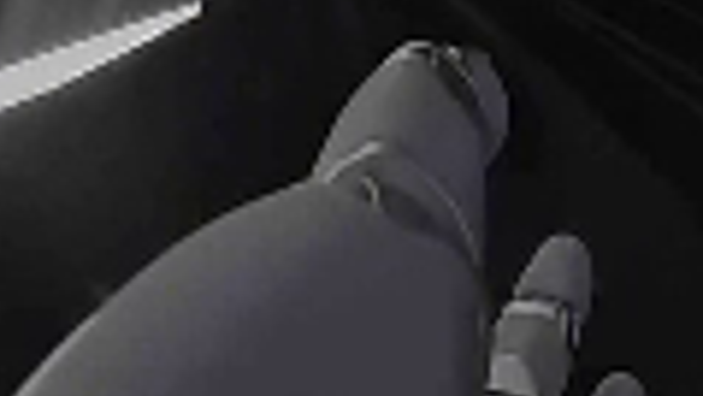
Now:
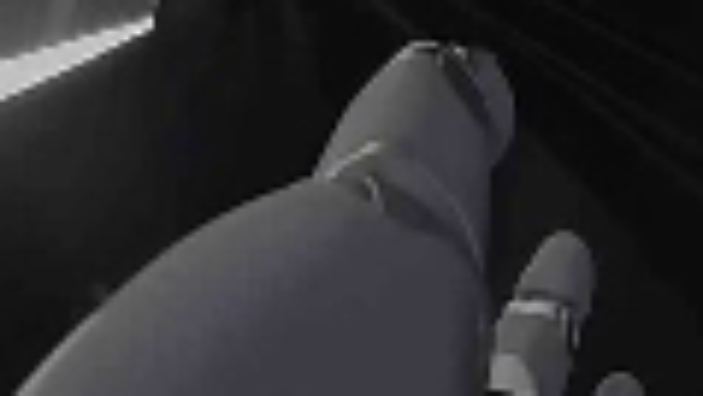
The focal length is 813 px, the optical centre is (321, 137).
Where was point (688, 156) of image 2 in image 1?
out of view
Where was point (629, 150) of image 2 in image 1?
[684, 115]
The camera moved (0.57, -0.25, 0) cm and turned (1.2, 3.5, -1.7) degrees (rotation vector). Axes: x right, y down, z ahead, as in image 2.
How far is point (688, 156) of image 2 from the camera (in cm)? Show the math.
Same point in image 1: out of view, so can't triangulate
Depth by eye ≈ 94.2 cm
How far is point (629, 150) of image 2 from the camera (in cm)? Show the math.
Same point in image 1: (684, 115)
Lens distortion: too large to triangulate
Depth by eye ≈ 95.8 cm
